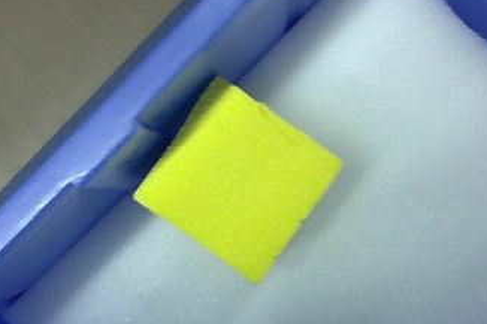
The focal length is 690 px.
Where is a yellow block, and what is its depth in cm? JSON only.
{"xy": [241, 176], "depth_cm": 25.3}
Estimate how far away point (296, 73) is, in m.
0.307
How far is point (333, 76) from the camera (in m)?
0.307
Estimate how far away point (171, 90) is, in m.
0.222
